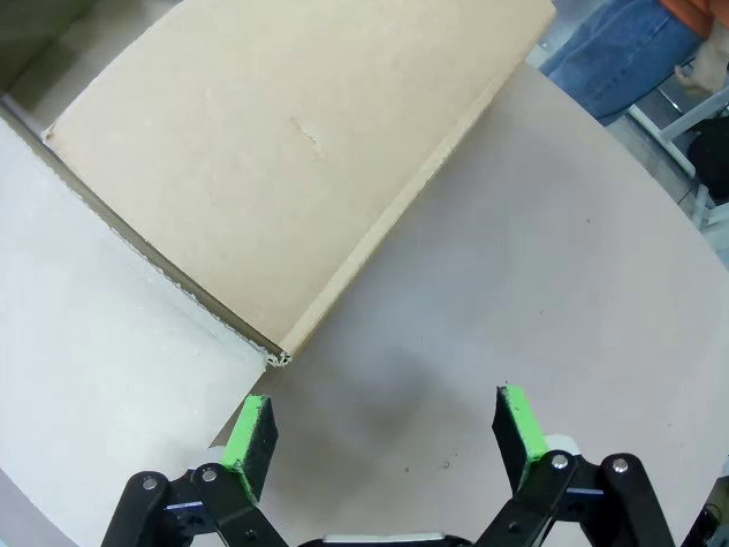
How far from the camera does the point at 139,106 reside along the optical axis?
127 millimetres

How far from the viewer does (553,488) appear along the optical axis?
83mm

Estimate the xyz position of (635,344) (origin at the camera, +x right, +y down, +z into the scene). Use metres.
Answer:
(0.215, 0.055, 0.280)

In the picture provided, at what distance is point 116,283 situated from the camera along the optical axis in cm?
14.9

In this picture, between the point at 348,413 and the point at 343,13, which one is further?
the point at 348,413

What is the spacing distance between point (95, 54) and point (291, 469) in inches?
14.03

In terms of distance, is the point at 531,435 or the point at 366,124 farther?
the point at 366,124

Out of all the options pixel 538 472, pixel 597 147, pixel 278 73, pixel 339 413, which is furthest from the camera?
pixel 597 147

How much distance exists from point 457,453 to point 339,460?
0.077m

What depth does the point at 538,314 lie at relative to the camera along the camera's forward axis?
0.273 m

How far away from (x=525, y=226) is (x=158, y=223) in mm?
241

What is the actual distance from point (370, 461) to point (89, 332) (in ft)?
0.588

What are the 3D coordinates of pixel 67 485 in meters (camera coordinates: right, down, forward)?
(-0.132, 0.093, 0.134)

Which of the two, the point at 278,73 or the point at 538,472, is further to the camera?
the point at 278,73

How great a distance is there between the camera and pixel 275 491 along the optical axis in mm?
233

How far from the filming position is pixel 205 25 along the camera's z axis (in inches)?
5.25

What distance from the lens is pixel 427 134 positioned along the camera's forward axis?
16.3cm

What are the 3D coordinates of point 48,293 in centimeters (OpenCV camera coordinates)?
(-13.7, 0.8, 14.5)

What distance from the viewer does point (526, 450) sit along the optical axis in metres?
0.103

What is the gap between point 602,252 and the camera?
11.36 inches

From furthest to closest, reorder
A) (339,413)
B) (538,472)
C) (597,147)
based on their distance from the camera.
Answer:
(597,147) → (339,413) → (538,472)

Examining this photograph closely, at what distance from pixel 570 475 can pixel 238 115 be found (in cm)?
15.3

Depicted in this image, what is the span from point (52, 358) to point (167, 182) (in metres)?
0.095
